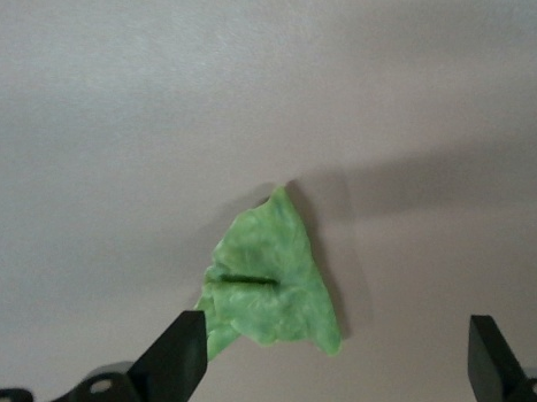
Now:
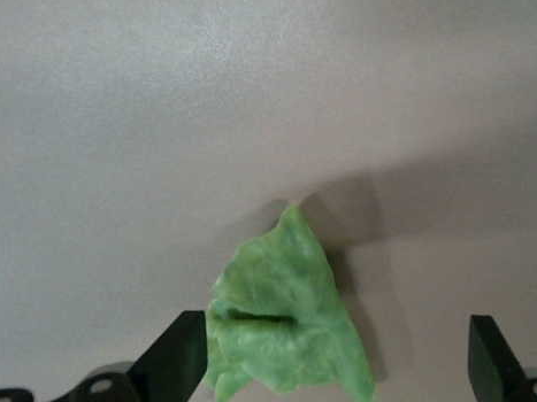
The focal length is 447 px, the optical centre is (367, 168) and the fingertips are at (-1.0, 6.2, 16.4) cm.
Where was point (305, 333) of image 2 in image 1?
[286, 290]
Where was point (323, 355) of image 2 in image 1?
[300, 311]
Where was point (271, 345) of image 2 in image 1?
[258, 301]
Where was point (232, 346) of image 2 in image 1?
[225, 303]
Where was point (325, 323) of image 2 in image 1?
[302, 283]
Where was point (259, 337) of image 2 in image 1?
[248, 295]
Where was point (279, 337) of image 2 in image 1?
[265, 295]
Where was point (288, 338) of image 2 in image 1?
[272, 295]
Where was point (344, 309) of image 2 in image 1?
[317, 272]
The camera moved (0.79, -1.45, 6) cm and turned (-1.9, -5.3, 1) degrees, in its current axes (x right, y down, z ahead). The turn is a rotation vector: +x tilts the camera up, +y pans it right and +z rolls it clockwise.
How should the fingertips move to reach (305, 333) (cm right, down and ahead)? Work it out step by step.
Match in image 1: (286, 290)
Lens distortion: small
Without the rotation = (286, 290) rotated by (1.9, 5.3, -1) degrees = (331, 274)
Shift in y = 274 - 333 = -59 px
Pixels from centre = 274 - 168 = 106 px
Depth = (focal length * move down - pixels from centre * move ahead) / shift = (447 * (-1.45) - 106 * 6) / (-59) = (-648.15 - 636) / (-59) = -1284.15 / (-59) = 21.8 cm
Right of the camera = (x - centre x) * depth / focal length = (305 - 367) * 21.8 / 447 = -3.0 cm
Down from the camera = (y - centre y) * depth / focal length = (333 - 168) * 21.8 / 447 = 8.0 cm
From the fingertips = (right, down, depth) - fingertips = (-3.0, 8.0, 21.8) - (-1.0, 6.2, 16.4) = (-2.0, 1.8, 5.4) cm
Between the fingers? no
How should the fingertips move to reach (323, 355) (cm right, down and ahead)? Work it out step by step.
Match in image 1: (300, 311)
Lens distortion: small
Without the rotation = (300, 311) rotated by (1.9, 5.3, -1) degrees = (345, 294)
Shift in y = 294 - 355 = -61 px
Pixels from centre = 294 - 168 = 126 px
Depth = (focal length * move down - pixels from centre * move ahead) / shift = (447 * (-1.45) - 126 * 6) / (-61) = (-648.15 - 756) / (-61) = -1404.15 / (-61) = 23.0 cm
Right of the camera = (x - centre x) * depth / focal length = (323 - 367) * 23.0 / 447 = -2.3 cm
Down from the camera = (y - centre y) * depth / focal length = (355 - 168) * 23.0 / 447 = 9.6 cm
From the fingertips = (right, down, depth) - fingertips = (-2.3, 9.6, 23.0) - (-1.0, 6.2, 16.4) = (-1.3, 3.4, 6.6) cm
Between the fingers? no
